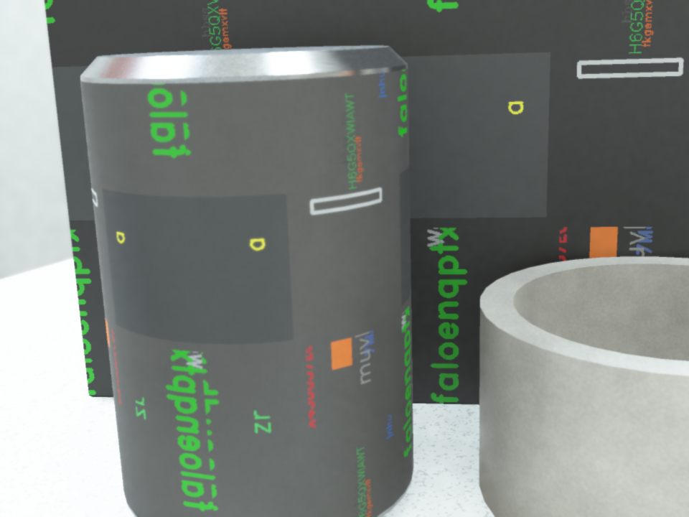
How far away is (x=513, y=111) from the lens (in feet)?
0.818

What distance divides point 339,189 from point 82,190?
0.400 feet

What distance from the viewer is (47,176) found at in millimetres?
2585

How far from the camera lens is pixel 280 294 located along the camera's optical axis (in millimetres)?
179

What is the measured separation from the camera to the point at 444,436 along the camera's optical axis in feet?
0.831

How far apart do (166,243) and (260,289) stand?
2.1 centimetres

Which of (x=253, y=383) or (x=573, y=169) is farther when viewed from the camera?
(x=573, y=169)

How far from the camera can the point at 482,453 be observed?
8.57 inches

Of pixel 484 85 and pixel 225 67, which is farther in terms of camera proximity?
pixel 484 85

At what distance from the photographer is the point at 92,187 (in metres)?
0.198

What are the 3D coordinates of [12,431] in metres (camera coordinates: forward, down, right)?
(0.266, 0.052, -0.100)

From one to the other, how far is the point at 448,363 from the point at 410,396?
58 mm

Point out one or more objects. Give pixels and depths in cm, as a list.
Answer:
- can (256, 277): 17.7 cm

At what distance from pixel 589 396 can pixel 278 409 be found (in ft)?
0.210

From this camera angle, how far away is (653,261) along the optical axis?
249 mm

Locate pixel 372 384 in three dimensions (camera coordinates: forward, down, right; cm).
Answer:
(19.5, 2.8, 0.6)

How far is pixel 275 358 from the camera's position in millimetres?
182

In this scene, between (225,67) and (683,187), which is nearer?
(225,67)
